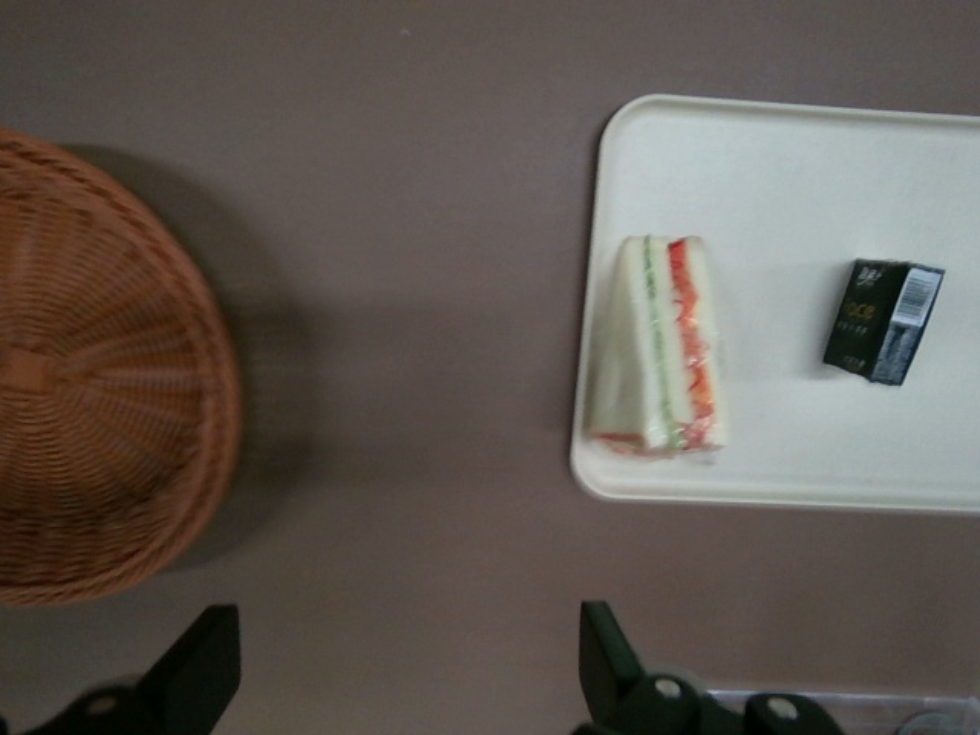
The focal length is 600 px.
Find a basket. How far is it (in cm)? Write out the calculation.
Pixel: (120, 394)
Edges: (120, 187), (120, 588)
Apparent size = 588 - 187 = 401 px
Physical size ≈ 24.8 cm
Depth = focal length · physical size / apparent size = 600 · 24.8 / 401 = 37.1 cm
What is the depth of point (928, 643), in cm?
47.1
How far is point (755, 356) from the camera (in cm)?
41.1
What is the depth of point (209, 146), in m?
0.369
